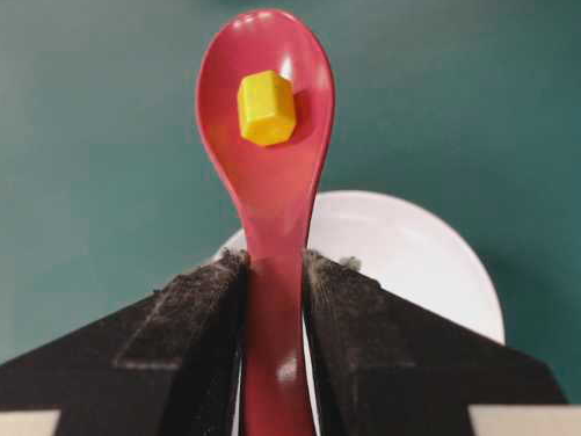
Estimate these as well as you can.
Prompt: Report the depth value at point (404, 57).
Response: 486mm.

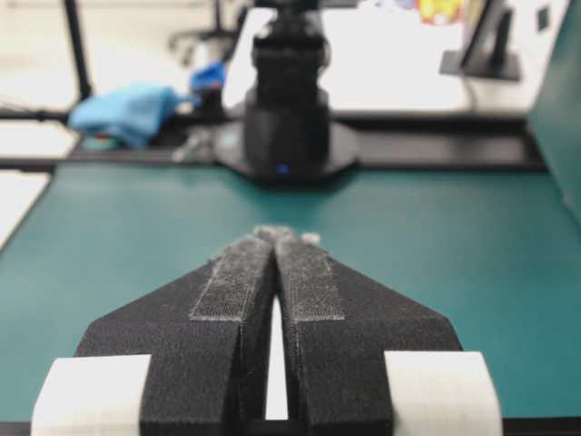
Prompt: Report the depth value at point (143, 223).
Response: 702mm.

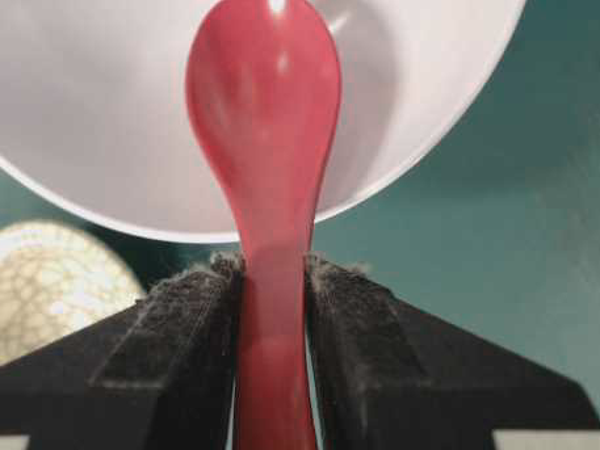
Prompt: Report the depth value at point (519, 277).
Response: 257mm.

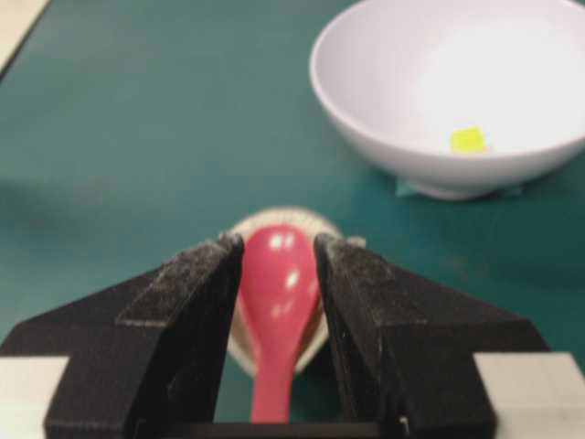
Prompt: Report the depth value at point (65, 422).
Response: 71mm.

